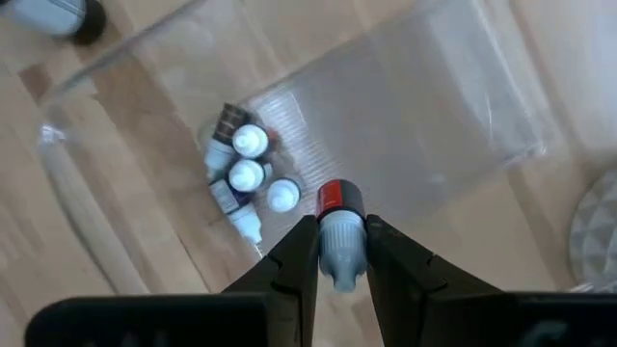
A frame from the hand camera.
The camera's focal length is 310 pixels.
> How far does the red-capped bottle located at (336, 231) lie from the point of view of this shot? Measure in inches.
About 3.9 in.
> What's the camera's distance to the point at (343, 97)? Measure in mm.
About 207 mm.
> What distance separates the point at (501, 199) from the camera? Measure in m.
About 0.210 m.
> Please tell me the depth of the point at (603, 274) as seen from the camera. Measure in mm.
About 183 mm.
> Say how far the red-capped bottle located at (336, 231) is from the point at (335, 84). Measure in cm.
About 13.3 cm.
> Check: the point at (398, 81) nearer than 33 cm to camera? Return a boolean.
True
